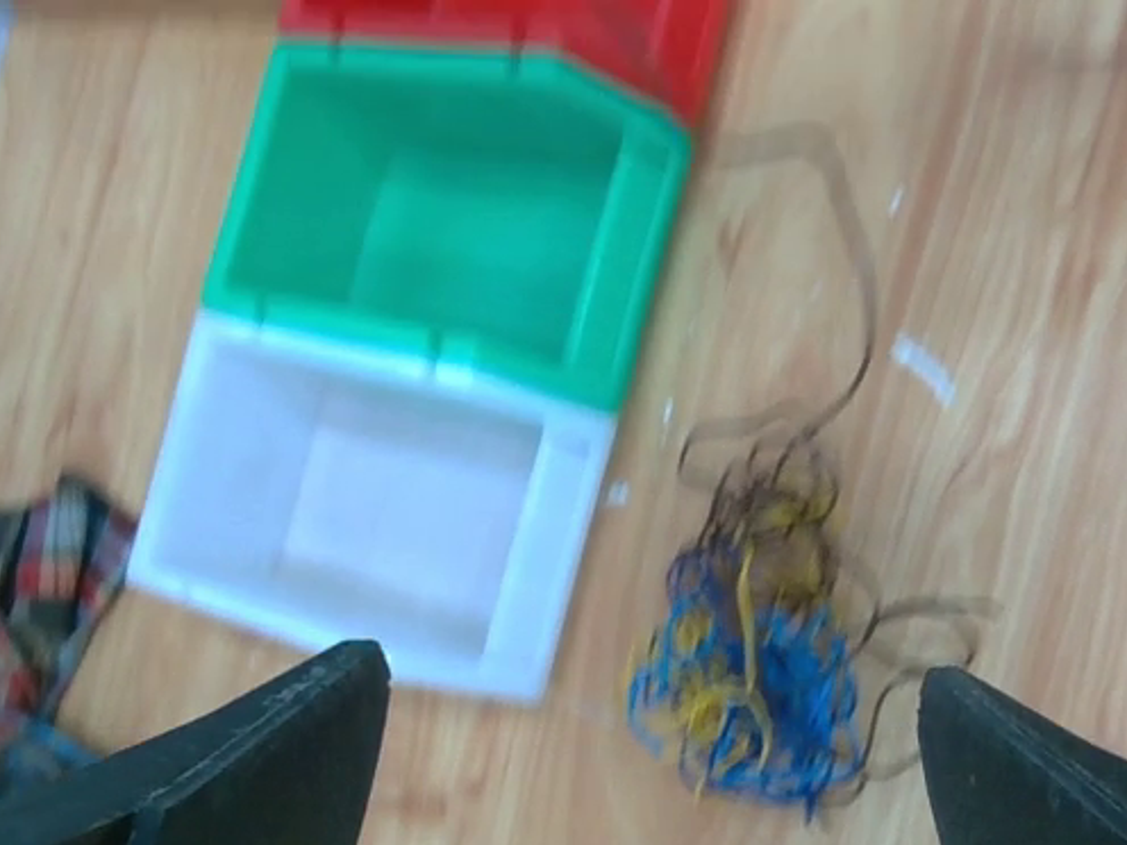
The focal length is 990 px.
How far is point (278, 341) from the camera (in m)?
0.40
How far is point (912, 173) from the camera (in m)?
0.39
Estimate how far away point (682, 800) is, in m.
0.40
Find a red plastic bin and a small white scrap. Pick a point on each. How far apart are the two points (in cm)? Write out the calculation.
Red plastic bin: pixel (660, 62), depth: about 38.7 cm
Small white scrap: pixel (914, 357), depth: about 38.6 cm
Difference across the image: about 15.5 cm
Depth difference = 38.7 - 38.6 = 0.1 cm
Distance = sqrt(difference across the image^2 + depth difference^2) = sqrt(15.5^2 + 0.1^2) = 15.5 cm
